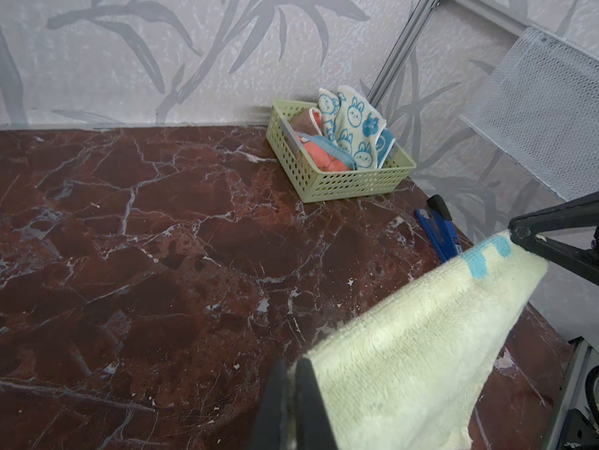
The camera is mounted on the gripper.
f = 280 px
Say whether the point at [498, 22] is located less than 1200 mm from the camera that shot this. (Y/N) Y
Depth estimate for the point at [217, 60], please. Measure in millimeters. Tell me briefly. Approximately 530 mm.
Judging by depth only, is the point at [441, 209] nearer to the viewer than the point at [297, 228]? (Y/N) N
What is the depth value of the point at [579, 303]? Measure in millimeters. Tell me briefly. I'd say 614 mm.
